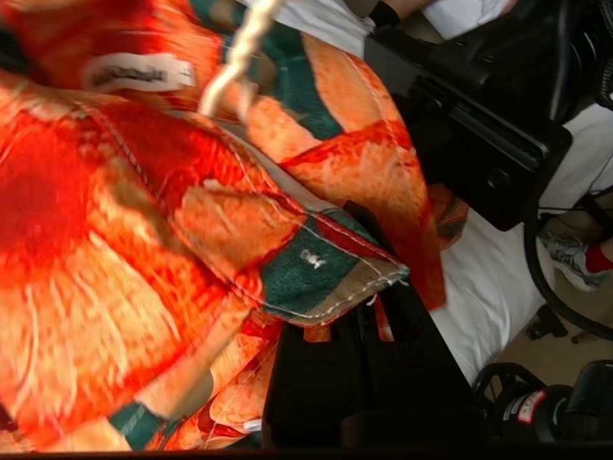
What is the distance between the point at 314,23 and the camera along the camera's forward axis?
626mm

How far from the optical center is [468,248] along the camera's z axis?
0.589 metres

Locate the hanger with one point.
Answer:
(241, 54)

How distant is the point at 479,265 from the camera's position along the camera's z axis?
59.5 centimetres

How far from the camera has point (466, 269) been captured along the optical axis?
0.580 m

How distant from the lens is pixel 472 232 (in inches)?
23.79

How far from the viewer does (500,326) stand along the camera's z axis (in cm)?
59.2

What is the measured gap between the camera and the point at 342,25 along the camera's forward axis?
656 mm

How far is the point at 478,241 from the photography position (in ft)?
1.972

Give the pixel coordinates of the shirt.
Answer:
(83, 224)
